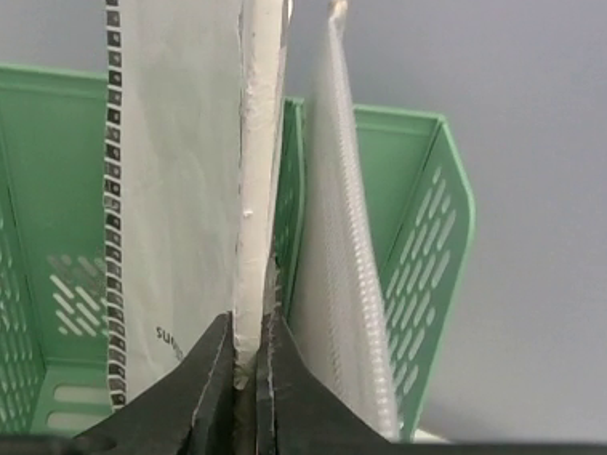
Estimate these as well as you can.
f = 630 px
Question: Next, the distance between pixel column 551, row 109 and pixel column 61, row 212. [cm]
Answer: 28.2

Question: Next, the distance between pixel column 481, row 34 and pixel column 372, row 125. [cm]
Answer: 7.0

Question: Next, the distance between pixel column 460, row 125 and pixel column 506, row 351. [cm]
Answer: 18.0

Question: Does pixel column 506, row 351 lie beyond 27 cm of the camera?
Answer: yes

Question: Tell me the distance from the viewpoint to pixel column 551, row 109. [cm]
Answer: 33.3

